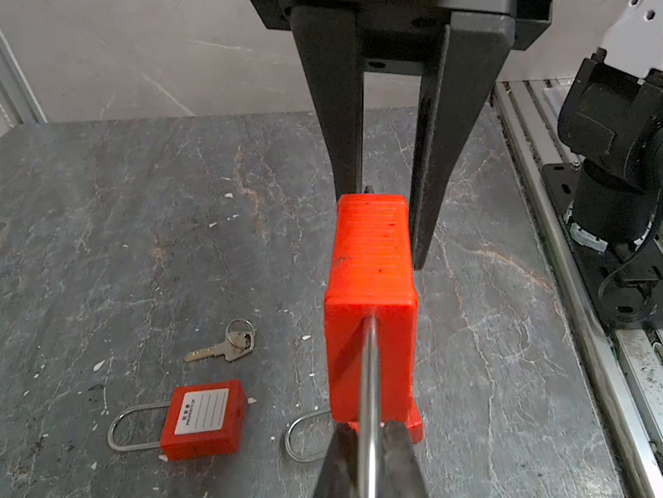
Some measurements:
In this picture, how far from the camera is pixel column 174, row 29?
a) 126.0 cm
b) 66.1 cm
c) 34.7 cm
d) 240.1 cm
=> b) 66.1 cm
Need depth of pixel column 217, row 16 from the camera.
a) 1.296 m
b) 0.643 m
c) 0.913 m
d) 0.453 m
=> b) 0.643 m
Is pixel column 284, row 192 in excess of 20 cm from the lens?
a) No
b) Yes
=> b) Yes
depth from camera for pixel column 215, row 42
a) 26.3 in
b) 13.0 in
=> a) 26.3 in
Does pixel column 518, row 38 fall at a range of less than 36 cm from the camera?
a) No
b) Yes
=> b) Yes
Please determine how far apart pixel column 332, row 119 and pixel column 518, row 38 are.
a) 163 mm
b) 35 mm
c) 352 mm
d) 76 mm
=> d) 76 mm
